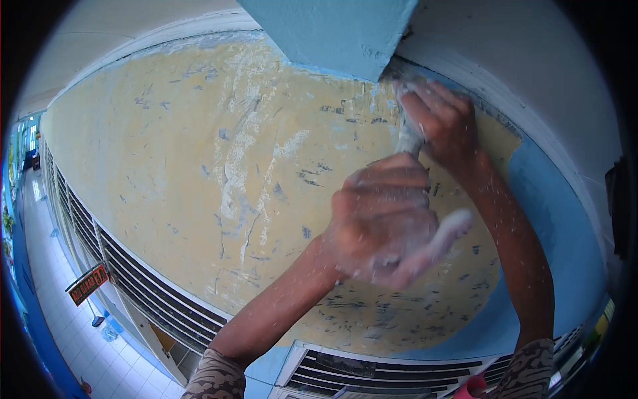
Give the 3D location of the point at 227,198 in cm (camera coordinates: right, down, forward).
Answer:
(-15.2, -1.6, 32.7)

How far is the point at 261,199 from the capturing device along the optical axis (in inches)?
12.55

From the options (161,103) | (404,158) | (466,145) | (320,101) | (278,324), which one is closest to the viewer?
(404,158)

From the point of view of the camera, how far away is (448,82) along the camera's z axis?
0.21 m

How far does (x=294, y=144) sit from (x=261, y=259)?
0.693 feet

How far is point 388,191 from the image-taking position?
0.402 feet

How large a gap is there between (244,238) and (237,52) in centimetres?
32.6

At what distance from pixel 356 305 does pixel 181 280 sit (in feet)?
1.47

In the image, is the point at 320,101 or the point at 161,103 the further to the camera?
the point at 161,103

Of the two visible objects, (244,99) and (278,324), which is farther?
(244,99)

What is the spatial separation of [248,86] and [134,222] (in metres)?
0.50

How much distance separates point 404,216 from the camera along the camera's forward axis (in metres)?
0.11

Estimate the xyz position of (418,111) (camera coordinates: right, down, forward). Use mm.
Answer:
(99, -94, 165)

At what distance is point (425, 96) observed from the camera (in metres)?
0.17

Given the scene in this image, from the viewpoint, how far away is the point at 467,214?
0.27m

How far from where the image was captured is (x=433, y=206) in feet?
0.92

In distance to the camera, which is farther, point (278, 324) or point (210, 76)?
point (210, 76)

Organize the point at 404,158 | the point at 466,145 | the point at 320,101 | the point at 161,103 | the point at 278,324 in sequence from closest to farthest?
the point at 404,158 → the point at 466,145 → the point at 278,324 → the point at 320,101 → the point at 161,103

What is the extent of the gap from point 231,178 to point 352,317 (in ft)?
1.16

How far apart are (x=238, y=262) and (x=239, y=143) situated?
0.23 meters

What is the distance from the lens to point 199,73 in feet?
0.85

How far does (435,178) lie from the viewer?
26.3 centimetres

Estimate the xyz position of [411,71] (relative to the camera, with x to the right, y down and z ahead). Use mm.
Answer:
(134, -193, 217)
